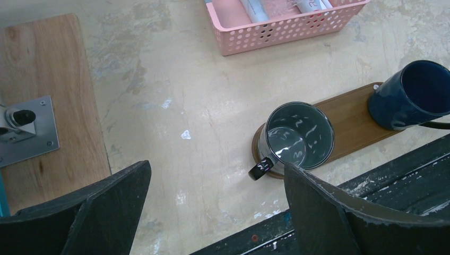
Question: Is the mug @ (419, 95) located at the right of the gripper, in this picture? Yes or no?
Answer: Yes

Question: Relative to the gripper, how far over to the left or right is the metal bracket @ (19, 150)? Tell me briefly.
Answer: Close to 12.8 inches left.

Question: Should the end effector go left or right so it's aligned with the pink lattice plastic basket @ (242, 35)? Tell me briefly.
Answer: My answer: right.

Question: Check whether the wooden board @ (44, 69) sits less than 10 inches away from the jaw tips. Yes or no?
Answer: No

